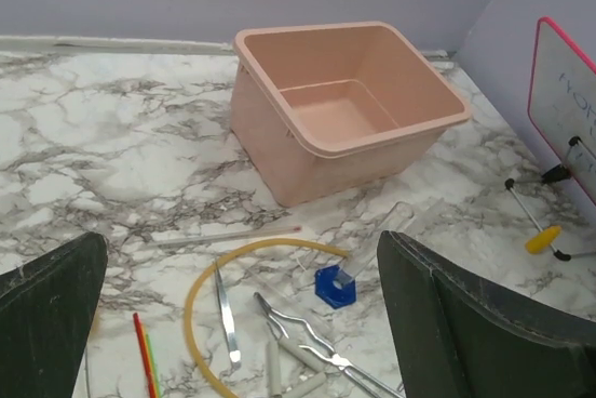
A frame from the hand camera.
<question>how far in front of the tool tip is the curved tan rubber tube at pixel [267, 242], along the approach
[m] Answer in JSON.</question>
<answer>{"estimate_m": 0.234}</answer>
